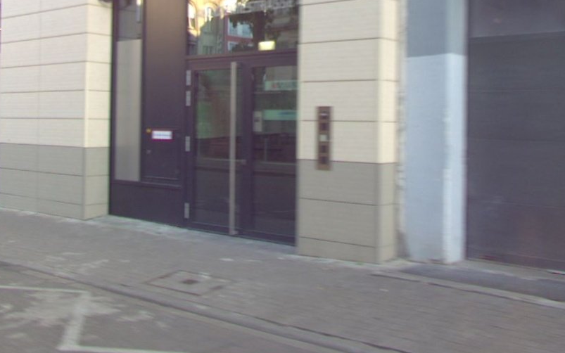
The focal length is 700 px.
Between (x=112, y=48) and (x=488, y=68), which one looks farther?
(x=112, y=48)

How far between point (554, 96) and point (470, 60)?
3.05 ft

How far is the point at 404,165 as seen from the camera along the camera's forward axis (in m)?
7.50

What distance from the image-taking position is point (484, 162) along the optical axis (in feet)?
24.2

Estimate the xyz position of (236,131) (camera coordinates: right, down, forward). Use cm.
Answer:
(-60, -57, 900)

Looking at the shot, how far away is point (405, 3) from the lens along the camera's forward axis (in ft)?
24.3

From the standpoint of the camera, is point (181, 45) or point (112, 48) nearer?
point (181, 45)

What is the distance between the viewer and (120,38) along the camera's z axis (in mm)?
10775

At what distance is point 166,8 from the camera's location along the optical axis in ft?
32.2

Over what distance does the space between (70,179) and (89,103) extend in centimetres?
119

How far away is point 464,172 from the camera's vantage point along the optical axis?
7394 millimetres

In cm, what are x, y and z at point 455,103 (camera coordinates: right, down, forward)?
(176, -73, 718)

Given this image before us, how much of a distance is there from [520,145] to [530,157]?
0.48 ft

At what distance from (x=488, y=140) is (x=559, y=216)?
991 mm

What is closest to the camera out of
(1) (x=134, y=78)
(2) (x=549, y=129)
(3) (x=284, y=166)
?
(2) (x=549, y=129)

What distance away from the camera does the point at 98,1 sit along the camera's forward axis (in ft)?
34.2

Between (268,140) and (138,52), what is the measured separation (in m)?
15.6

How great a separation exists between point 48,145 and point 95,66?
5.10ft

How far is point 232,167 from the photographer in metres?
8.98

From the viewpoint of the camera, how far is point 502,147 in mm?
7260

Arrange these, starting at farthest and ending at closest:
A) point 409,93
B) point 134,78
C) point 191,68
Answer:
point 134,78 > point 191,68 > point 409,93

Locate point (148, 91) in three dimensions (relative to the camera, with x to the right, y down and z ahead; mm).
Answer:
(-1962, -1198, 10123)

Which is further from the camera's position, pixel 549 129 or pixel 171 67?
pixel 171 67
